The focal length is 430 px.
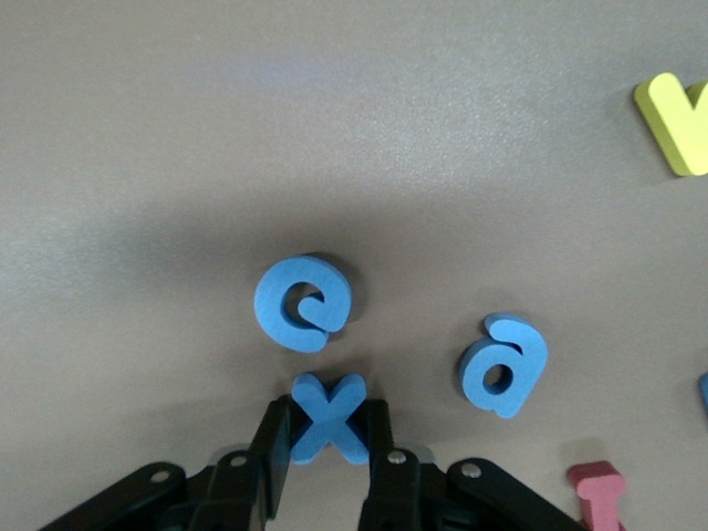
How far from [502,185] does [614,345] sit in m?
0.069

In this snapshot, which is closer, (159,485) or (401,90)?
(159,485)

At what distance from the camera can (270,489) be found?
0.404 feet

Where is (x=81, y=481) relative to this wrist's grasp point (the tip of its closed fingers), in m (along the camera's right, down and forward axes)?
(-0.096, 0.023, 0.000)

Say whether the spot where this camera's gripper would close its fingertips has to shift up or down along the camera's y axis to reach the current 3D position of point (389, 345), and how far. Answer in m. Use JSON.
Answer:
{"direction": "up", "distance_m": 0.032}

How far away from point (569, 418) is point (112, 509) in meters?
0.144

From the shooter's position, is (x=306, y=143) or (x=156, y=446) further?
(x=156, y=446)

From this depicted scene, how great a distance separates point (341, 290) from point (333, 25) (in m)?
0.083

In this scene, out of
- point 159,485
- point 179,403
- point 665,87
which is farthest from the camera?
point 179,403

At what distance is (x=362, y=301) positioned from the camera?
0.485ft

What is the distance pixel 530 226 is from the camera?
0.141m

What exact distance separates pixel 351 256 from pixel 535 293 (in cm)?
6.4

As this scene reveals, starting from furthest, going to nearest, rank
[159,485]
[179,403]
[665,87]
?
[179,403]
[665,87]
[159,485]

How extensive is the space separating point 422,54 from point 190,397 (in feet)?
0.467

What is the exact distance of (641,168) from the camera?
137 millimetres

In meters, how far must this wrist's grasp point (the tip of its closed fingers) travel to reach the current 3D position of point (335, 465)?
0.015

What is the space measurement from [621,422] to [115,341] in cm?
18.5

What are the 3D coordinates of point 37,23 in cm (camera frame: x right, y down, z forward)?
(-10.1, -7.7, 13.5)

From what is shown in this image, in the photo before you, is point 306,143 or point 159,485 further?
point 306,143

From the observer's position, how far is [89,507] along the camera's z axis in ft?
0.318

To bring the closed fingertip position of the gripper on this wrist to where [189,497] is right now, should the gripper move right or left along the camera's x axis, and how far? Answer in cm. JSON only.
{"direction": "left", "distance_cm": 3.2}

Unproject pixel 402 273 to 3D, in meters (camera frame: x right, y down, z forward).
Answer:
(0.015, 0.002, 0.146)

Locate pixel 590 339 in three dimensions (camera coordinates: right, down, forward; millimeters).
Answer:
(81, 25, 148)

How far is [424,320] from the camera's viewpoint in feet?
0.487

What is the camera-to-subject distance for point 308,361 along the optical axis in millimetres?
152

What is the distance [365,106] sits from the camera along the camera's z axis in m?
0.136

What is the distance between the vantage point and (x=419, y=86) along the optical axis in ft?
0.442
